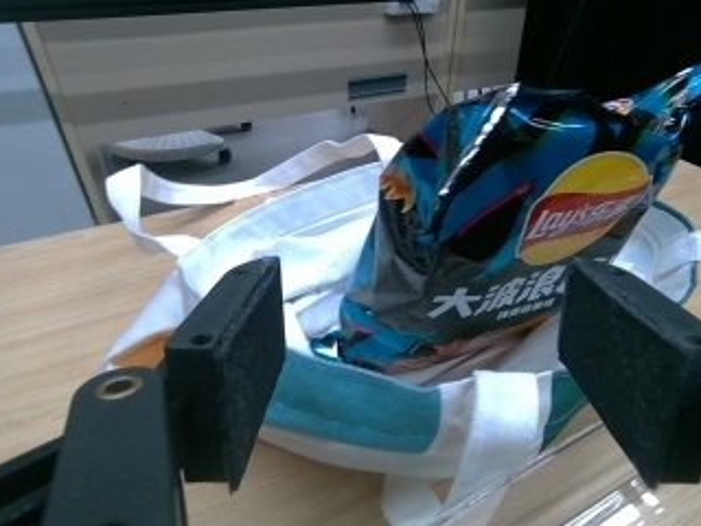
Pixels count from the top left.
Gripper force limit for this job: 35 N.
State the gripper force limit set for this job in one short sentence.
The gripper force limit is 35 N.
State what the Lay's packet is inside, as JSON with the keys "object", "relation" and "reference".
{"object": "Lay's packet", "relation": "in", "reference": "white and teal fabric bag"}
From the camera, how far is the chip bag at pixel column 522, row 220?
About 17.8 cm.
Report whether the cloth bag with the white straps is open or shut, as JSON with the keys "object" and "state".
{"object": "cloth bag", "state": "open"}
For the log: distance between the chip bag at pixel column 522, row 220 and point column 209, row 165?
The distance is about 181.8 cm.
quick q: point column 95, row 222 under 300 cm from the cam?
yep
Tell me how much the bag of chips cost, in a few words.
Can't tell from the photo.
